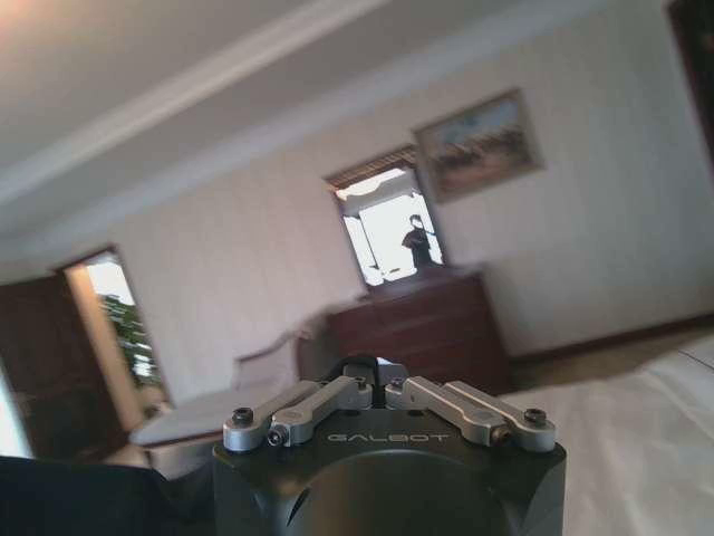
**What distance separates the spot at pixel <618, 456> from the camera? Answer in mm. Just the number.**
1000

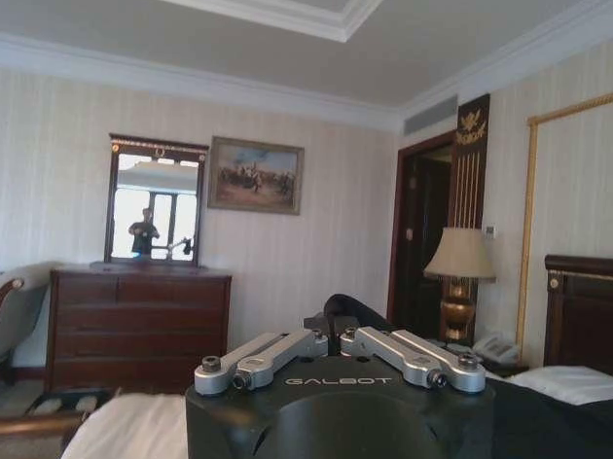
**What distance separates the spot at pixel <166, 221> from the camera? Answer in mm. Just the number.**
3092

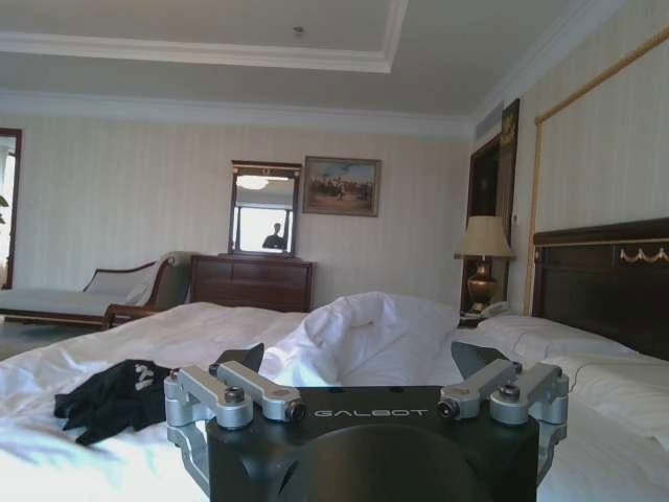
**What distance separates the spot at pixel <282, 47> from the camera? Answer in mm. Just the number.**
3343

